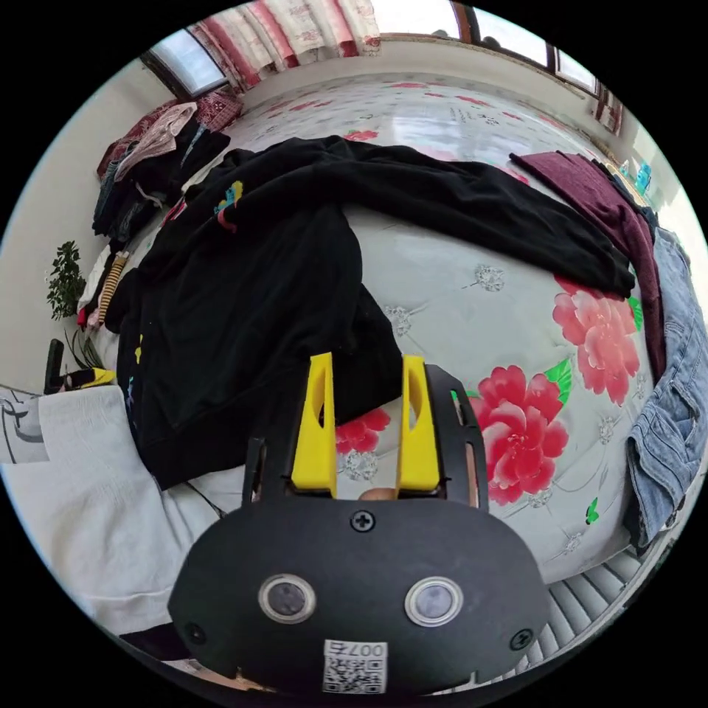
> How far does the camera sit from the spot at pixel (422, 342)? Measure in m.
0.186
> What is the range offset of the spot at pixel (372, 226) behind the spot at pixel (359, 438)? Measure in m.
0.039
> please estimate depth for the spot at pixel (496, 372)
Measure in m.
0.167
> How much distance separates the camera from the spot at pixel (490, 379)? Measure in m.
0.167
